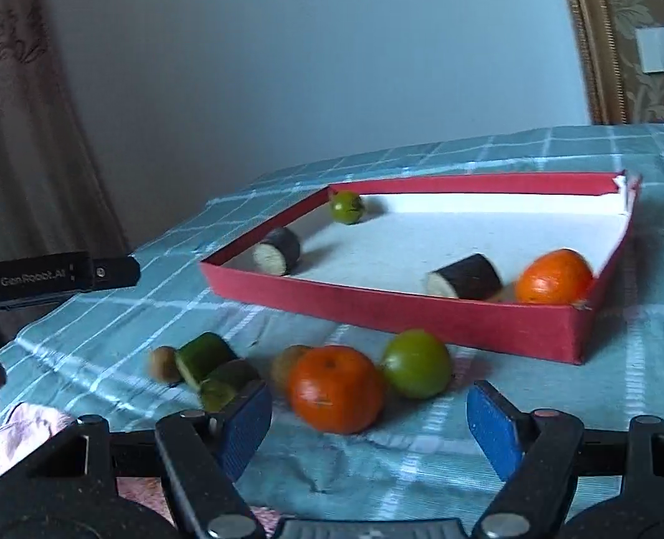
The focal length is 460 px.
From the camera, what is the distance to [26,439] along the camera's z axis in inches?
10.60

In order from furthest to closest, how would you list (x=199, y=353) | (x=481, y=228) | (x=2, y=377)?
(x=481, y=228), (x=199, y=353), (x=2, y=377)

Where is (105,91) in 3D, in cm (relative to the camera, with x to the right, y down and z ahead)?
(-61.5, -47.6, 108.4)

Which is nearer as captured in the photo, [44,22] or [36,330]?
[36,330]

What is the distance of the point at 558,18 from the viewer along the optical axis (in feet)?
2.447

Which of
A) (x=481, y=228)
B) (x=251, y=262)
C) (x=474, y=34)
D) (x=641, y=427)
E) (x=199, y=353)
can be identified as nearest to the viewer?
(x=641, y=427)

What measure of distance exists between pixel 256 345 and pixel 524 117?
790mm

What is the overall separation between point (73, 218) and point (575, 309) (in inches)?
49.80

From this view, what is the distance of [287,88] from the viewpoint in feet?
3.228

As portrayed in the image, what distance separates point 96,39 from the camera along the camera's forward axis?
3.369ft

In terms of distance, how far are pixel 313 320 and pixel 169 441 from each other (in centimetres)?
24.9

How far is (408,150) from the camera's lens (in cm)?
73.3

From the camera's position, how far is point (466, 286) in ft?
0.830

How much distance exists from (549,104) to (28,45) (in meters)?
1.338

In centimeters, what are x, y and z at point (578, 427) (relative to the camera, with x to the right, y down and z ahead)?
(5.0, 3.2, 8.2)

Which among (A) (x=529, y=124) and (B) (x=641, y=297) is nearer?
(B) (x=641, y=297)

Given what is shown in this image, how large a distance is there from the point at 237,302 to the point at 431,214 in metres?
0.197

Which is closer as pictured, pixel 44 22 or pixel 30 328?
pixel 30 328

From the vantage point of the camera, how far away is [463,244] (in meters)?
0.357

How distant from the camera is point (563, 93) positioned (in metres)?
0.813

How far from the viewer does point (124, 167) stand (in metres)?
1.169

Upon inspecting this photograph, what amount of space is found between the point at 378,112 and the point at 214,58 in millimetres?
411

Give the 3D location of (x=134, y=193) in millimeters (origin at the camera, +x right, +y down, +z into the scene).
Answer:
(-547, -211, 1199)
